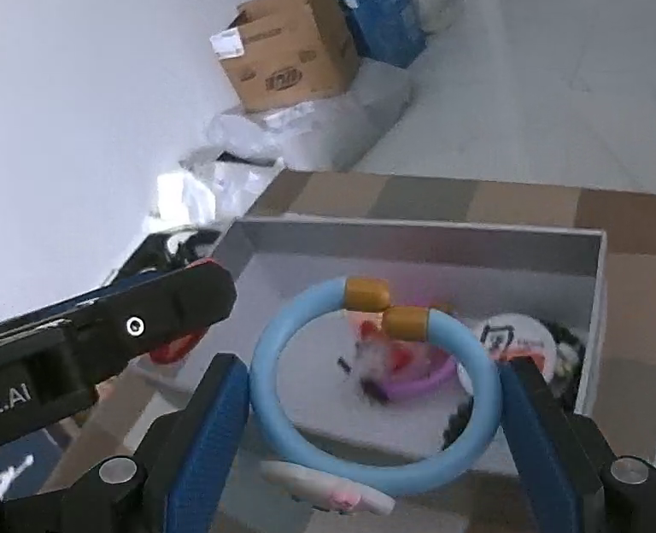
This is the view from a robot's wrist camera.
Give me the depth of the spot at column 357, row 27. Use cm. ~117.3cm
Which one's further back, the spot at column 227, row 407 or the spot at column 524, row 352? The spot at column 524, row 352
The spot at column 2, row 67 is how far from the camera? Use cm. ~79.0cm
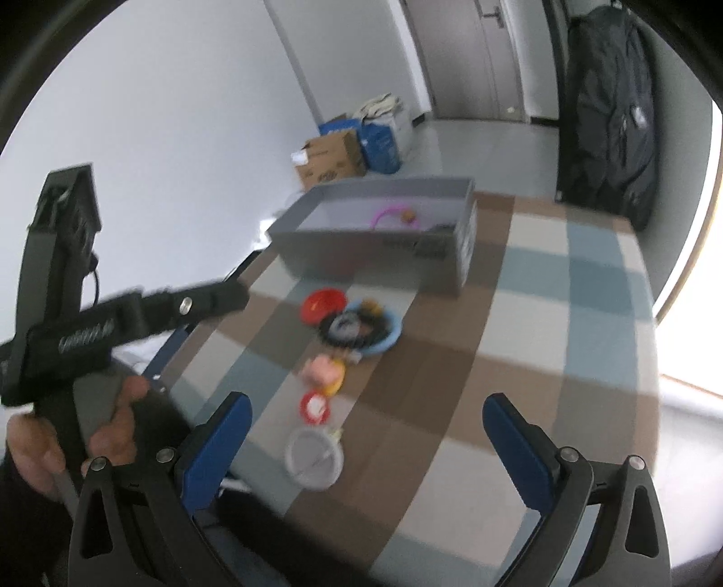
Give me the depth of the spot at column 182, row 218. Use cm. ~80.2cm
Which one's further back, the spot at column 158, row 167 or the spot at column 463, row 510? The spot at column 158, row 167
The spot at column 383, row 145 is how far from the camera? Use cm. ~120.9cm
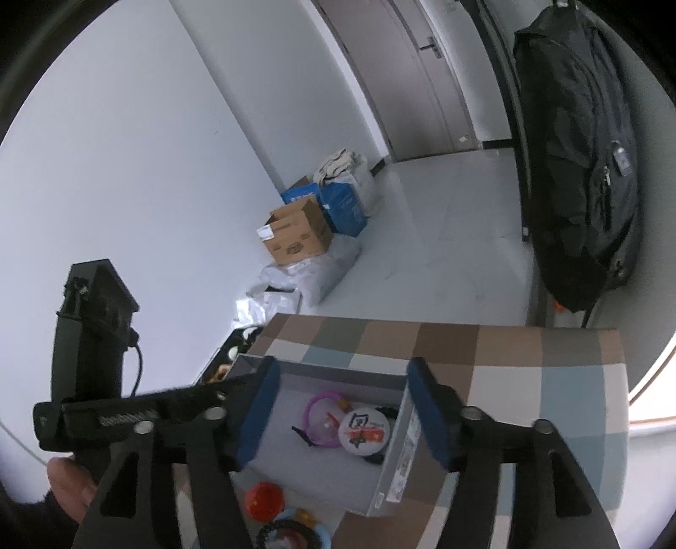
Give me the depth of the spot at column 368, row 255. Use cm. ~121.0cm
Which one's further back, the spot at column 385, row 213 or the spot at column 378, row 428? The spot at column 385, row 213
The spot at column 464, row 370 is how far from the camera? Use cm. ~20.4cm
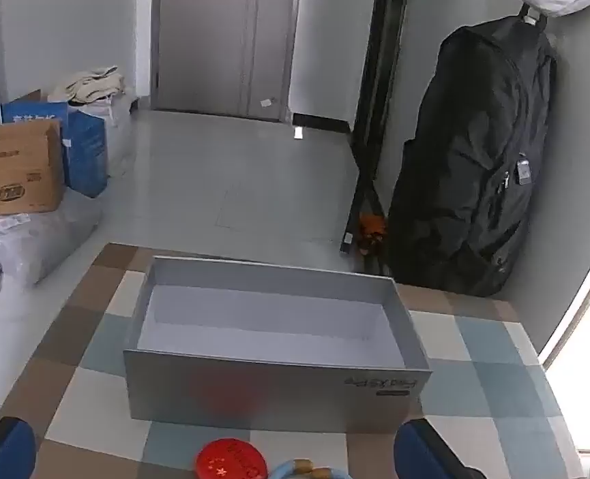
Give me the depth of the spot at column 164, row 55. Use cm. ~229.0cm
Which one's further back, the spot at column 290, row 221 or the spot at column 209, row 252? The spot at column 290, row 221
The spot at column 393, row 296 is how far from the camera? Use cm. ~30.5cm
